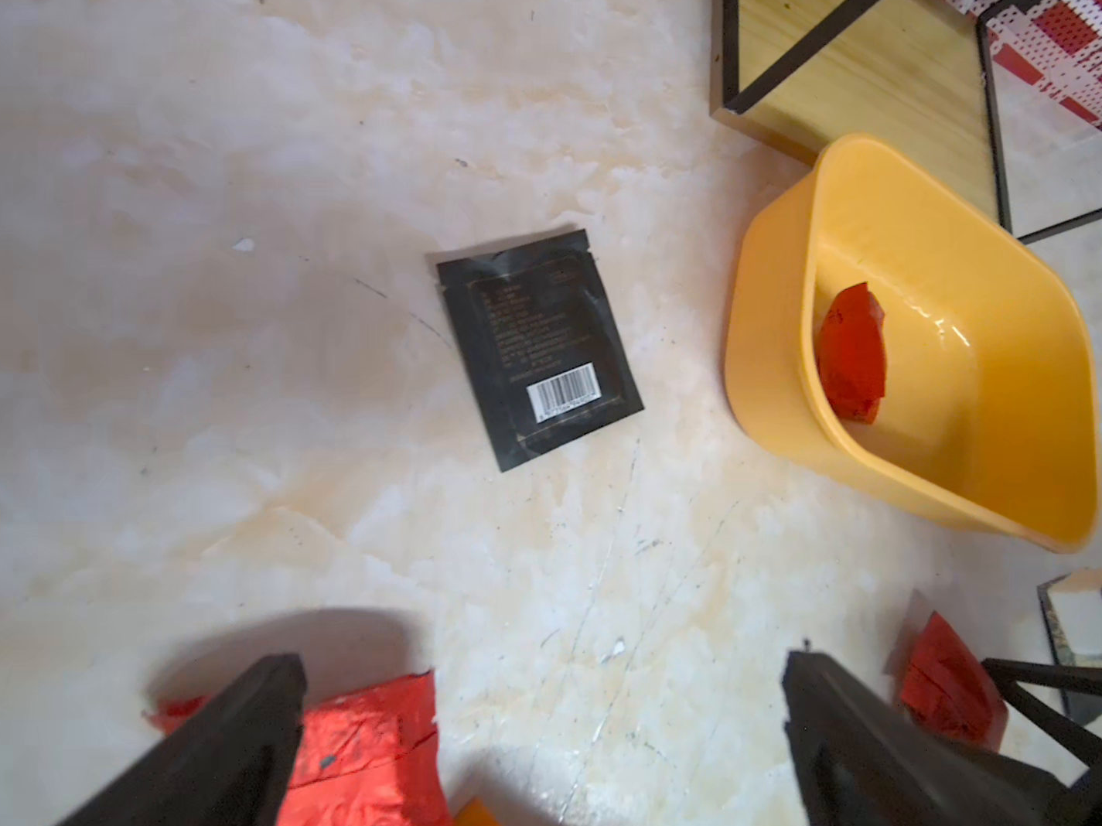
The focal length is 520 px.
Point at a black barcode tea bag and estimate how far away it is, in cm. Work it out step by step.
Pixel: (538, 347)
Edge pixels: (505, 241), (571, 440)
Span in the image = sqrt((571 - 505)^2 + (440 - 241)^2) = 210 px
Physical span: about 9.0 cm
Depth = focal length * physical span / span in the image = 520 * 9.0 / 210 = 22.3 cm
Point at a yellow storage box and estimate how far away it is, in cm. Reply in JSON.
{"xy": [778, 266], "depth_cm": 24.9}
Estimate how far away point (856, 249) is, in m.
0.332
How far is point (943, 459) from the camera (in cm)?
35.1
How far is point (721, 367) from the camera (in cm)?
28.6
